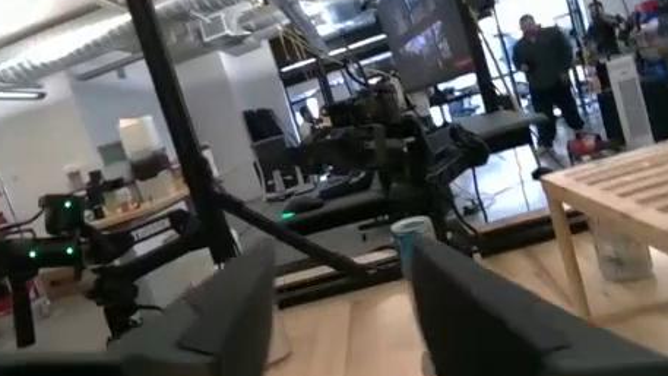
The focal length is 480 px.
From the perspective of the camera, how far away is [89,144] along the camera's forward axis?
4.695 metres

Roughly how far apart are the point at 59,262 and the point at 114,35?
422.2 cm

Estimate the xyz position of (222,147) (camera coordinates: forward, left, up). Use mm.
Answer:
(5065, 1210, 445)

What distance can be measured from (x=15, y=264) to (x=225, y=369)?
863 millimetres

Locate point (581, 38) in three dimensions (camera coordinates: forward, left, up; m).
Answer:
(4.687, -2.386, 1.449)

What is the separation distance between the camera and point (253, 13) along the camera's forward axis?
5.029 metres

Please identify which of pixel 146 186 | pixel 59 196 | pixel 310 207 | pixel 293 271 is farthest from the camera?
pixel 146 186

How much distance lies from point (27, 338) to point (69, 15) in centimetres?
441.0

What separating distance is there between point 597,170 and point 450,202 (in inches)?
13.70

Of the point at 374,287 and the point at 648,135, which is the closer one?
the point at 374,287

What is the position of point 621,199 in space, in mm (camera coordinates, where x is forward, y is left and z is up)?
(383, -224, -9)

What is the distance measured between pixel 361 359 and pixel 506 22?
5.323m

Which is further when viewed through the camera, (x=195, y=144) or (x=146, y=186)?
(x=146, y=186)

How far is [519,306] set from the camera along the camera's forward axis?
0.240ft

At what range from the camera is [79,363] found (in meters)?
0.034

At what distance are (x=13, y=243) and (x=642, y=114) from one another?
3990mm

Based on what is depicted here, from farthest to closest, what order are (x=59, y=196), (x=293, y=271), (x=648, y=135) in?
(x=648, y=135)
(x=293, y=271)
(x=59, y=196)

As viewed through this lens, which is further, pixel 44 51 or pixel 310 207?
pixel 44 51

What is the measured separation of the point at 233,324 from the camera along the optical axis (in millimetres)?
66

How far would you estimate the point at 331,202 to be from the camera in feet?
4.372

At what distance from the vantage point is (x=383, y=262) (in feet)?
2.876

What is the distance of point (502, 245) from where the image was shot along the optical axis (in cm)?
80.2

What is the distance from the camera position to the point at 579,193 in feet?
1.412
